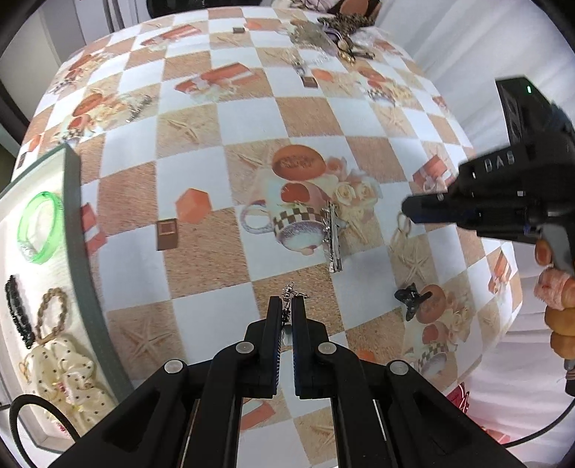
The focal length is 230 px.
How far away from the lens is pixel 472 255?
24.2 centimetres

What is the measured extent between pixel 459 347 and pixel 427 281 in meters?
0.106

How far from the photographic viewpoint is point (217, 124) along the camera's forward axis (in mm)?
206

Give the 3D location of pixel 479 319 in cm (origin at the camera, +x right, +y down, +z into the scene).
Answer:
(26.1, 11.3, 21.4)

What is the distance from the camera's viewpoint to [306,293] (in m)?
0.182

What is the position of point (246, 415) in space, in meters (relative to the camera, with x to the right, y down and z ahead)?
(-0.034, 0.148, 0.143)

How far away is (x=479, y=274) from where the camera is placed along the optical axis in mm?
238

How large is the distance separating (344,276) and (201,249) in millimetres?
123

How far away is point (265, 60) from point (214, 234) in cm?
25.0

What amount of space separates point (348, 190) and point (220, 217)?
0.123 meters

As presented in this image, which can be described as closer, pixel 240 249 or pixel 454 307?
pixel 240 249

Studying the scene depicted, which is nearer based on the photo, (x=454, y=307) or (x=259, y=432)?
(x=259, y=432)

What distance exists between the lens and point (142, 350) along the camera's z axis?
14.0cm

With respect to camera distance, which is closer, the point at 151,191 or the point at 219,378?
the point at 219,378

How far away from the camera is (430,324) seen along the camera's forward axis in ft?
0.656

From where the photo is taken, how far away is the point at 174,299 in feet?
0.520

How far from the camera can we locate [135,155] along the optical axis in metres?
0.180
